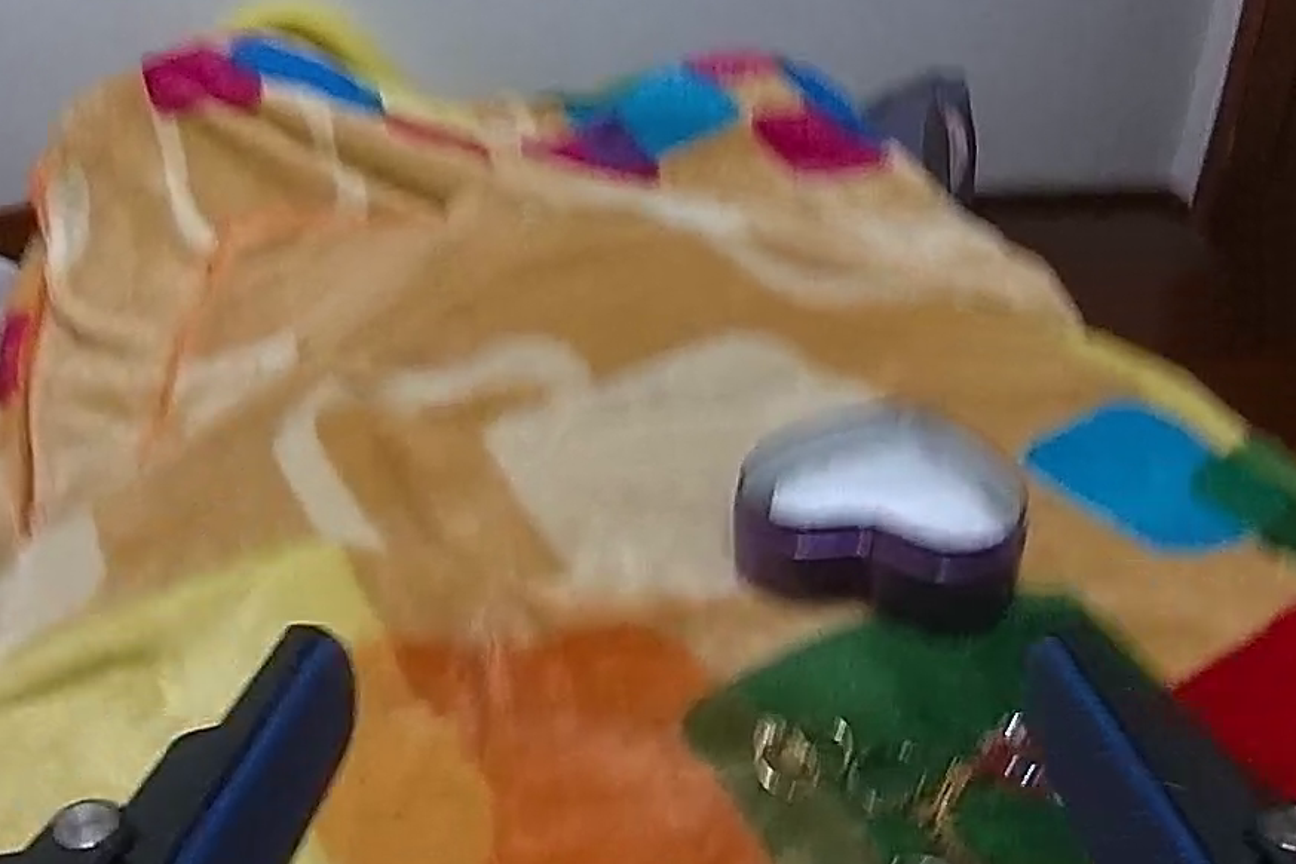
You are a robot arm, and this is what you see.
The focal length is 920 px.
Q: Turn this picture through a full turn: is the purple heart-shaped tin at (898, 508) then on the right or left of it?
A: Right.
Q: If the purple heart-shaped tin at (898, 508) slid sideways at a constant speed, which way, right or left, would get it out of the photo sooner?
A: Right.
